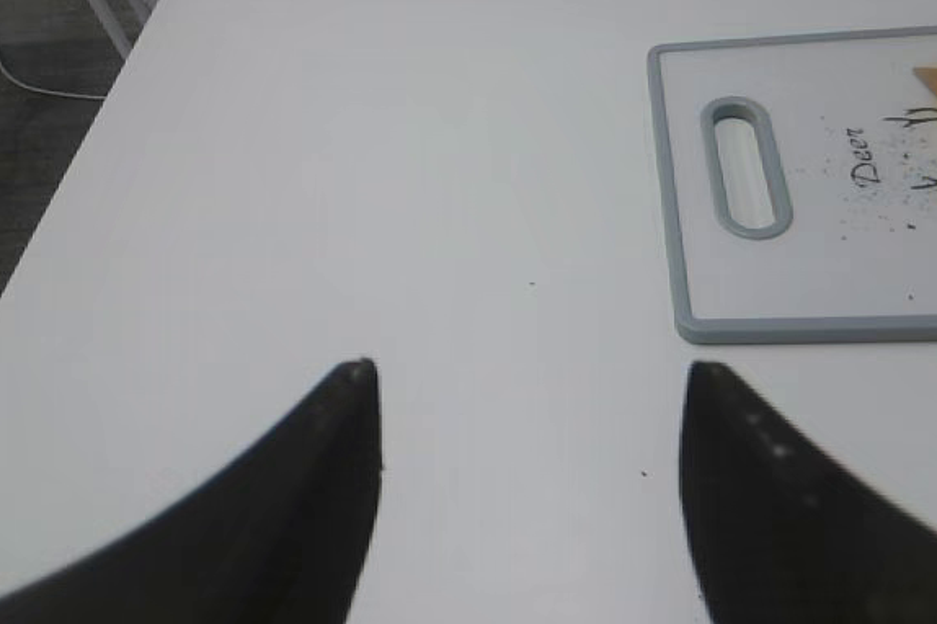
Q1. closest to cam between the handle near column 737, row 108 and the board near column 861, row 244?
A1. the board

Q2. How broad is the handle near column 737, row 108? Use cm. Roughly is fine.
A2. 4 cm

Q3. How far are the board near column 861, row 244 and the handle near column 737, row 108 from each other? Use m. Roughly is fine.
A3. 0.12 m

